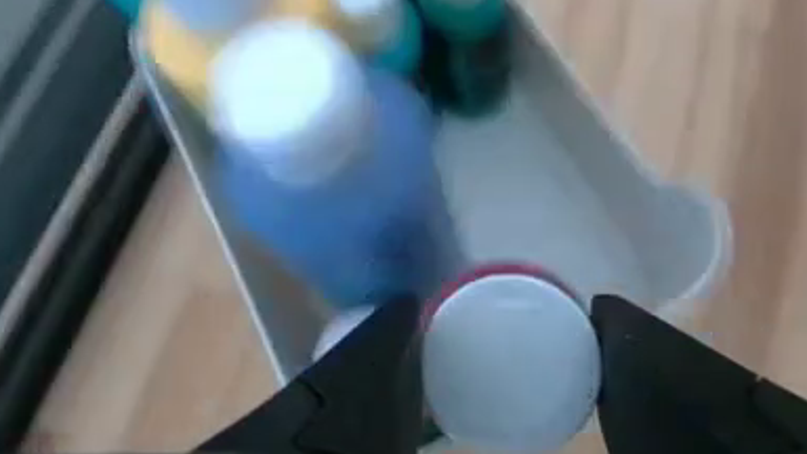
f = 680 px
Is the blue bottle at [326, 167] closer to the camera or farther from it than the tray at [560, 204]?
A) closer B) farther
A
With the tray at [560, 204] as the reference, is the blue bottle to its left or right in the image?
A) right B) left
B
